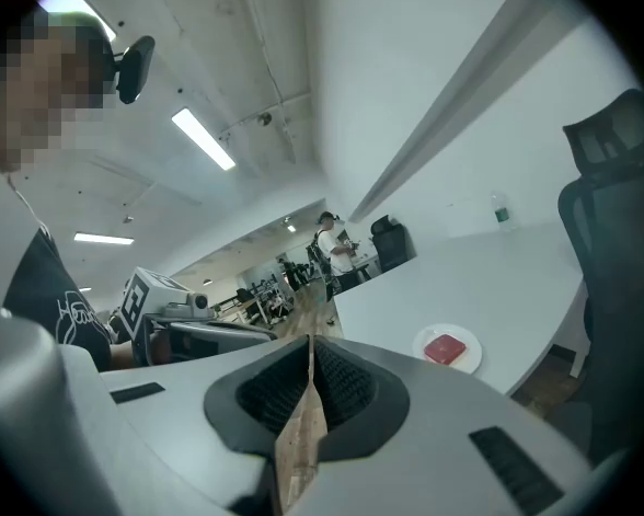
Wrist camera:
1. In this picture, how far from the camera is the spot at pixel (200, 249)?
3141 mm.
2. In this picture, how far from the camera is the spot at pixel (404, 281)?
755 mm.
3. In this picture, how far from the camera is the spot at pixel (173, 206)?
2725 mm.
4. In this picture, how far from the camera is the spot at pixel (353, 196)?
2274 mm.
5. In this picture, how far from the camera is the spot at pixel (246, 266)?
4443 mm.
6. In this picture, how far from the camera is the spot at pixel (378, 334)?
438 mm.
